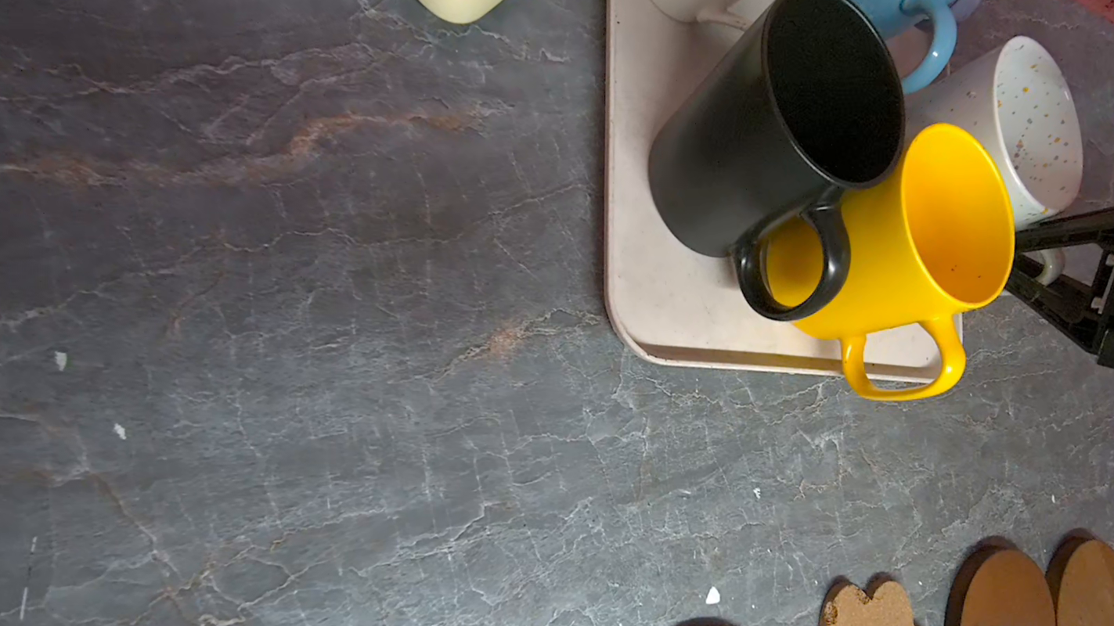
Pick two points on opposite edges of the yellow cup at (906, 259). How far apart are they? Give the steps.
Physical size ≈ 7.5 cm
Edges: (848, 232), (991, 300)
Size in pixels = sqrt((991 - 848)^2 + (300 - 232)^2) = 158 px
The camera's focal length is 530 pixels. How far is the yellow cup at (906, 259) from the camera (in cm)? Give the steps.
Distance from the camera = focal length * physical size / size in pixels = 530 * 7.5 / 158 = 25.2 cm
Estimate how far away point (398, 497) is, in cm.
22.9
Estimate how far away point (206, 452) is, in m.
0.20
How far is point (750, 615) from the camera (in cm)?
29.8
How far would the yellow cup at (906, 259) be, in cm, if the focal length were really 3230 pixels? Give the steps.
Distance from the camera = focal length * physical size / size in pixels = 3230 * 7.5 / 158 = 153.3 cm
